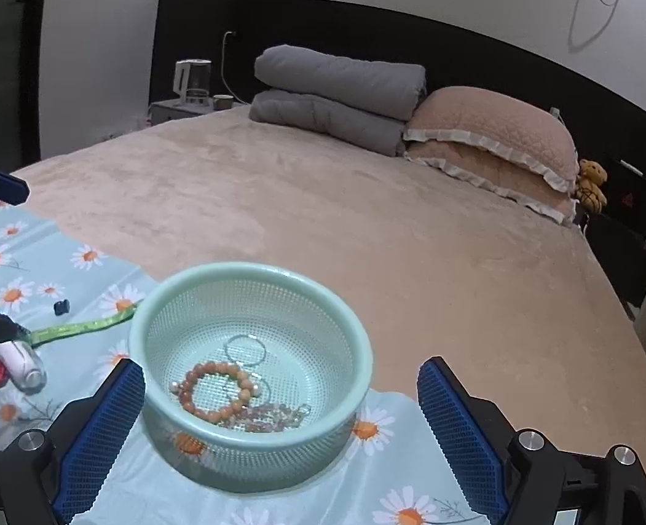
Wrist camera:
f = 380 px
At which pixel can you see a tan bedspread, and how far away, in cm? Answer "can't see it" if you can't see it.
(339, 221), 71 cm
Is pixel (134, 355) nearer the camera than pixel (383, 345), or is it the reverse?
pixel (134, 355)
Find the green strap and give the pixel. Answer "can't see it" if you can't see it.
(81, 329)
